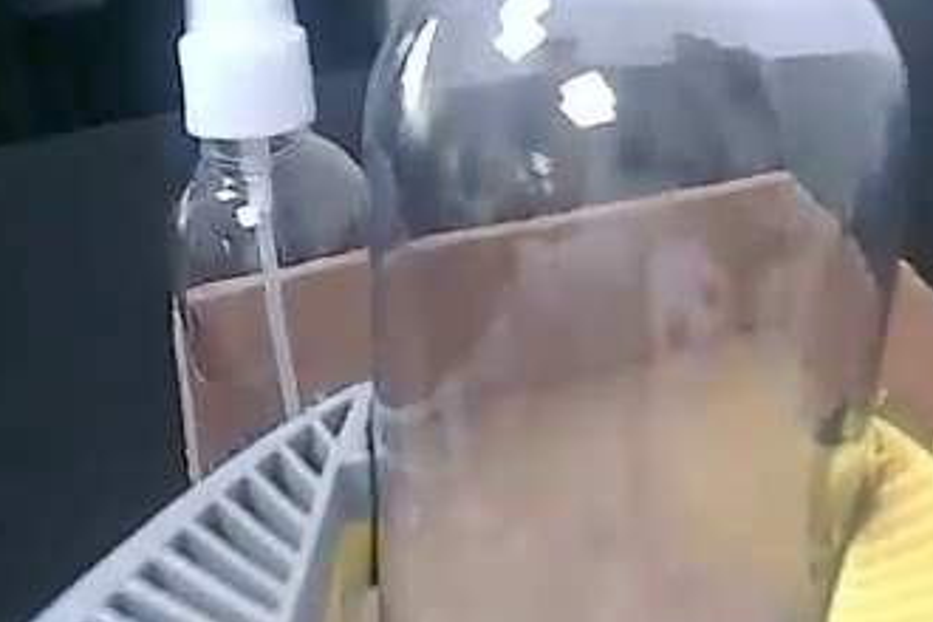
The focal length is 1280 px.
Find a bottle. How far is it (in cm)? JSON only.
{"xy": [637, 131], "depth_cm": 8.6}
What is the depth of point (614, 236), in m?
0.087
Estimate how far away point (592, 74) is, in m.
0.088
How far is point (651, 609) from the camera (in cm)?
9.5
